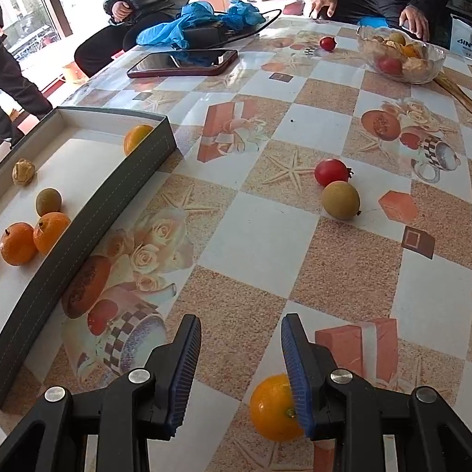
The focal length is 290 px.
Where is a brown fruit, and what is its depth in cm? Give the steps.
Pixel: (342, 202)
Edge pixels: (340, 180), (340, 219)
Apparent span = 219 − 180 = 39 px
True span ≈ 2.5 cm
Depth = focal length × true span ÷ apparent span = 290 × 2.5 ÷ 39 = 18.6 cm
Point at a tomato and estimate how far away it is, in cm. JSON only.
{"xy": [331, 170], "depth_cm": 18.9}
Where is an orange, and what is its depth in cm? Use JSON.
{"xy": [272, 403], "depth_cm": 11.0}
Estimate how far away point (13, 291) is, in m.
0.188
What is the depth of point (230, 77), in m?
0.308
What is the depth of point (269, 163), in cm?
22.3
